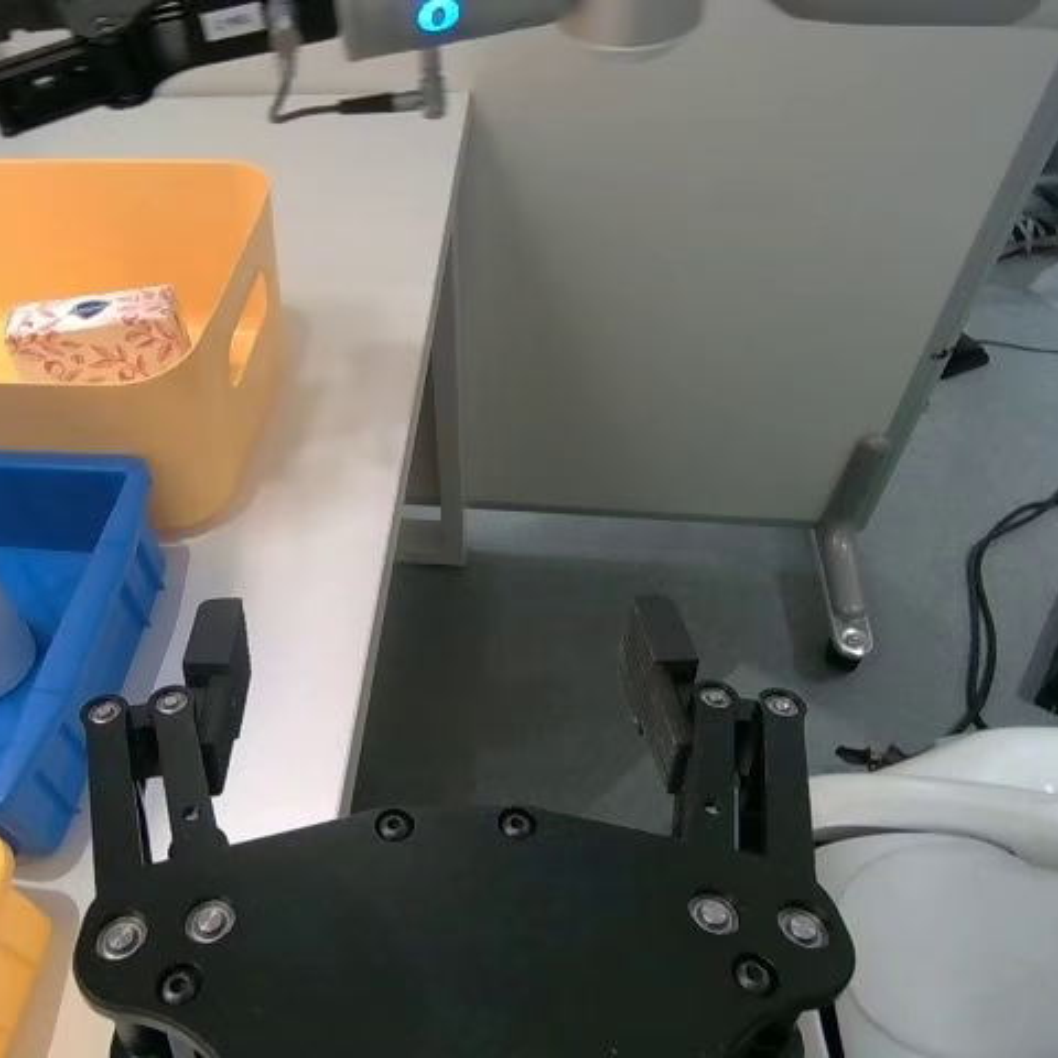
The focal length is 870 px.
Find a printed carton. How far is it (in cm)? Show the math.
Position in the image: (95, 329)
Edges: (11, 352), (184, 328)
Size in the image = √((184 − 11)² + (352 − 328)²) = 175 px
Physical size ≈ 8.8 cm
Distance from the camera = focal length × physical size / size in the image = 870 × 8.8 / 175 = 43.7 cm
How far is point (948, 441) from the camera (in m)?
1.496
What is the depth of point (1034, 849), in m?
0.669
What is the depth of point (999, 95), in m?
0.783
